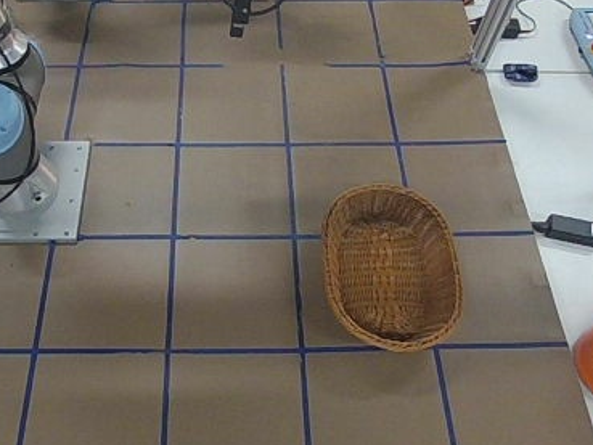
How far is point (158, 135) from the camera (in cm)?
131.4
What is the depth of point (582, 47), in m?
1.52
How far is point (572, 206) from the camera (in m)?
1.30
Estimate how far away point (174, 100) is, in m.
1.37
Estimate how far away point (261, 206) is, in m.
1.22
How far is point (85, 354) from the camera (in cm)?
106.5
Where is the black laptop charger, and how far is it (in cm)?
(585, 232), 124.8 cm
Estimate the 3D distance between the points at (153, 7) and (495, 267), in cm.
104.7
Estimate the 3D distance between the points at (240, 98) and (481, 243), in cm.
61.8
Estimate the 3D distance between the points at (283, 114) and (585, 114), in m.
0.75
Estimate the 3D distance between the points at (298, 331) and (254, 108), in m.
0.56
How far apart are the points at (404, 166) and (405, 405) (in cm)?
52.4
